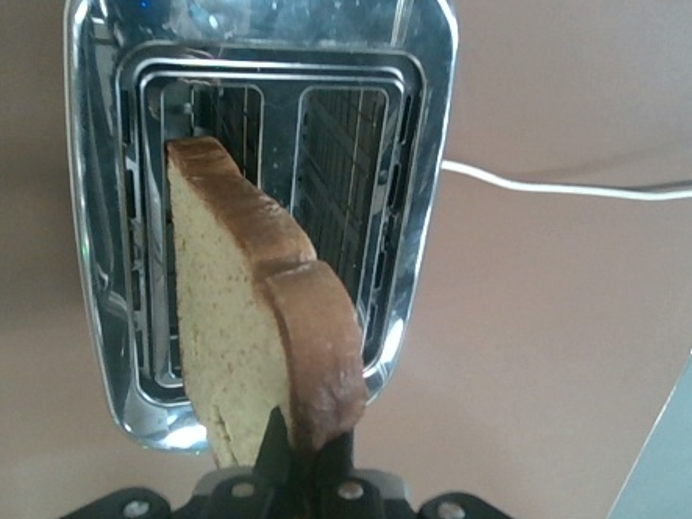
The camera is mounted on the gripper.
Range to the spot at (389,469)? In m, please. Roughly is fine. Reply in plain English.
Roughly 0.67 m.

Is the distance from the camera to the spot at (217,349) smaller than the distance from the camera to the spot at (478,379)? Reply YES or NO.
YES

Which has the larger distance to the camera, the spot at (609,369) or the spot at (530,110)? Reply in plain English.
The spot at (609,369) is deeper.

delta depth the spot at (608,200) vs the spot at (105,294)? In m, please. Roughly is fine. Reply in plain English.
The spot at (608,200) sits 0.32 m further back.

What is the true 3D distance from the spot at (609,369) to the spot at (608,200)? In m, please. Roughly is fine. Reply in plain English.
It comes to 0.24 m.

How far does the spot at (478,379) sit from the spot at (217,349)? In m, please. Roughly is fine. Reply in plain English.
Around 0.48 m.

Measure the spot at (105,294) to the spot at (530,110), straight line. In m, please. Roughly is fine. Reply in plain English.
approx 0.37 m

